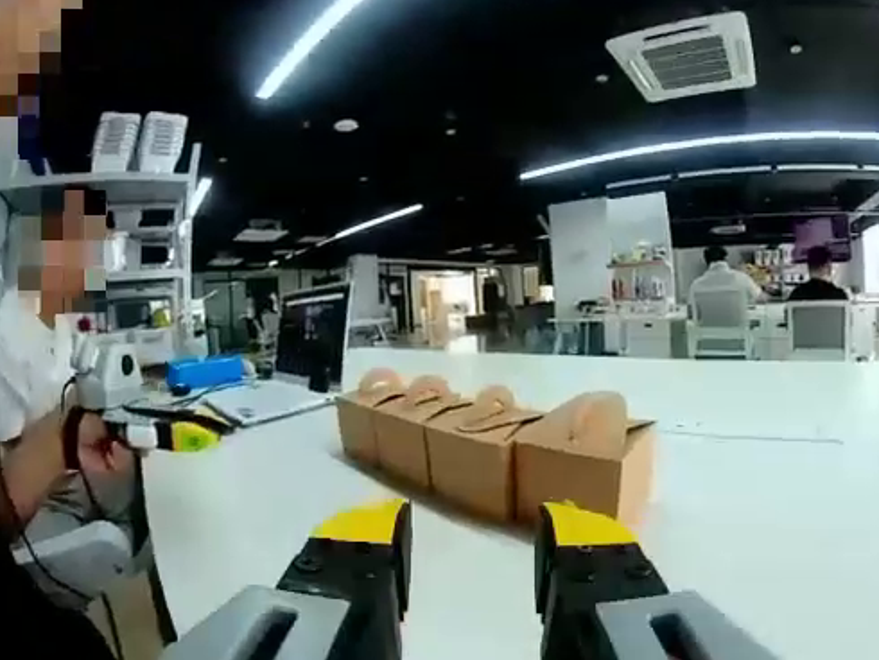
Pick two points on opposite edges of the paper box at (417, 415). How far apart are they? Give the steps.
Physical size ≈ 12.4 cm
Edges: (391, 472), (436, 378)
Size in pixels = √((436 - 391)² + (472 - 378)²) = 104 px
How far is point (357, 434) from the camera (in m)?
0.461
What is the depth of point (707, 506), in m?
0.278
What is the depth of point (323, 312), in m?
0.844
